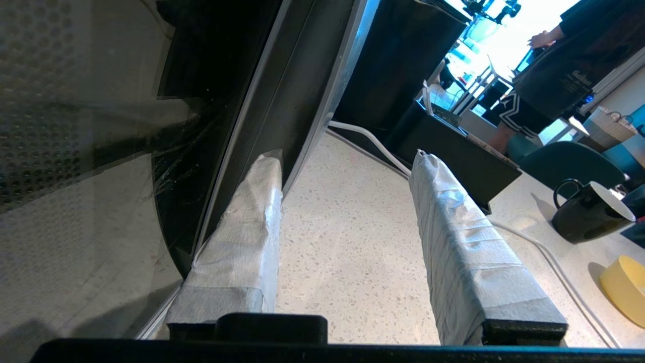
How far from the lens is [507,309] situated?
0.236 feet

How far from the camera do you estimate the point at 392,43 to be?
1.391 ft

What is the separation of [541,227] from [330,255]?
0.46 meters

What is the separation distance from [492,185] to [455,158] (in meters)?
0.07

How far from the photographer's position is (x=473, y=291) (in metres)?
0.08

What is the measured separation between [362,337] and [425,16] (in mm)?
363

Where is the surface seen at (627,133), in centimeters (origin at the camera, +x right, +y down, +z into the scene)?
(226.6, -35.0, 240.2)

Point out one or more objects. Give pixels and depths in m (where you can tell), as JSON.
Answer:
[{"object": "yellow bowl", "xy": [625, 287], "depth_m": 0.500}, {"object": "silver handle", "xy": [340, 78]}, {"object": "white cable", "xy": [381, 146]}, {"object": "black mug", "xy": [589, 212], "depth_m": 0.561}, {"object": "person", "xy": [554, 66]}]

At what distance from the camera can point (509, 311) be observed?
7.2 cm

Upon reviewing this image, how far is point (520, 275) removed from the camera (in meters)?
0.08

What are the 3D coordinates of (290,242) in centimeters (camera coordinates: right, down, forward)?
(-3.1, 5.9, 31.3)

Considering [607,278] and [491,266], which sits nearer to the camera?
[491,266]

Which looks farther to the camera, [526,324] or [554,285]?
[554,285]

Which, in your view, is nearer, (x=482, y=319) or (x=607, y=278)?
(x=482, y=319)

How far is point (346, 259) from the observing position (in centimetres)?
33.2

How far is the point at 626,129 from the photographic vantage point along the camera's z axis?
240.1 centimetres

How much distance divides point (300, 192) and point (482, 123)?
2187mm

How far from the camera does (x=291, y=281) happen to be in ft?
0.93
